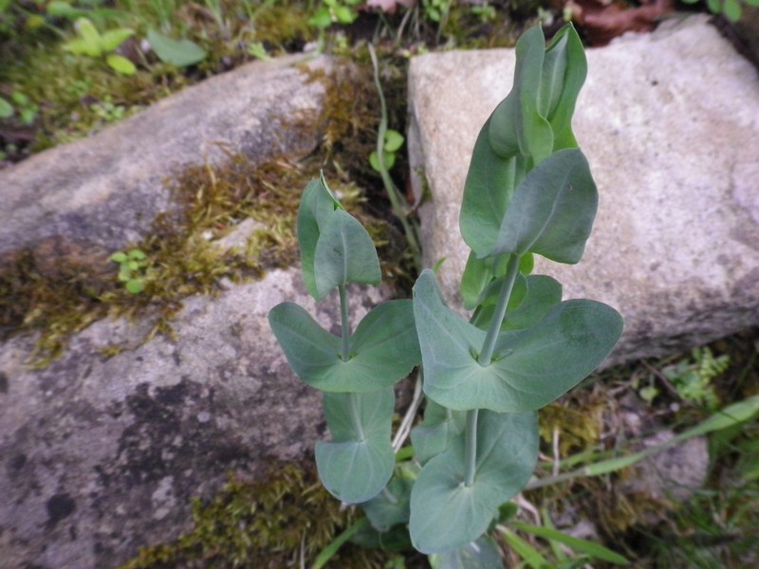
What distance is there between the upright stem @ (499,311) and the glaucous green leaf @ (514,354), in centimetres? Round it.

~2 cm

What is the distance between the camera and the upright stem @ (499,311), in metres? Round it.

~0.20 m

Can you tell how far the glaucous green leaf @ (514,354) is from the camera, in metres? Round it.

~0.21 m

